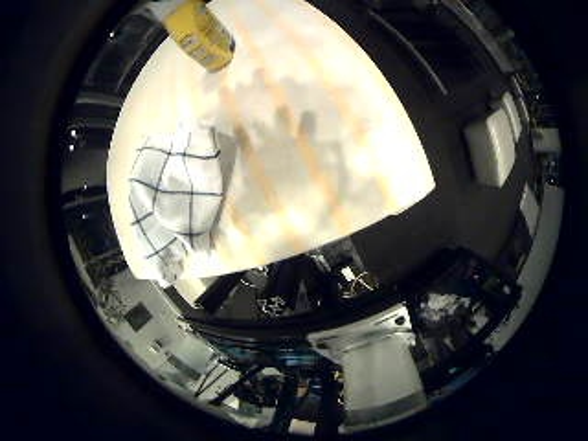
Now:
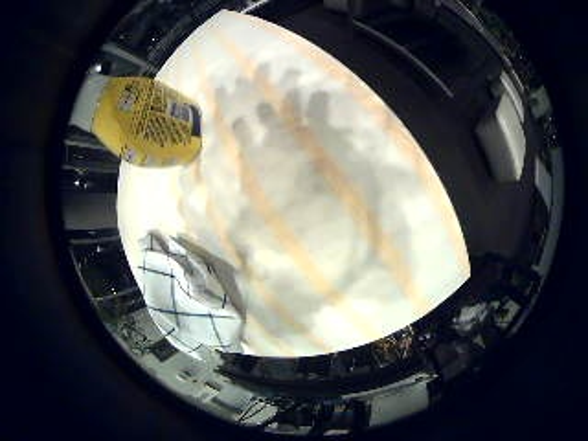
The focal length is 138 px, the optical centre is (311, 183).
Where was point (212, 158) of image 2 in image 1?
[238, 68]
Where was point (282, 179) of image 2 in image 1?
[288, 74]
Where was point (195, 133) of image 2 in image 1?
[231, 48]
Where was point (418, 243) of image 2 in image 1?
[377, 124]
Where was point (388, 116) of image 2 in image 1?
[361, 54]
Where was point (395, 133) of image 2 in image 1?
[364, 61]
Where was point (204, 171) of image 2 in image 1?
[229, 75]
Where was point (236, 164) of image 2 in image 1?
[258, 67]
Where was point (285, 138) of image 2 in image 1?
[296, 55]
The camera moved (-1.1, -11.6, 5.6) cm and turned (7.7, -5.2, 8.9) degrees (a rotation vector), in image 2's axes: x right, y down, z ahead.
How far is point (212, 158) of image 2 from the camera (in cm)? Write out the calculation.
Match in image 1: (238, 68)
Lens distortion: too large to triangulate
Depth by eye ≈ 13.8 cm
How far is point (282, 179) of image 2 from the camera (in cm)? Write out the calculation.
Match in image 1: (288, 74)
Lens distortion: too large to triangulate
Depth by eye ≈ 12.0 cm
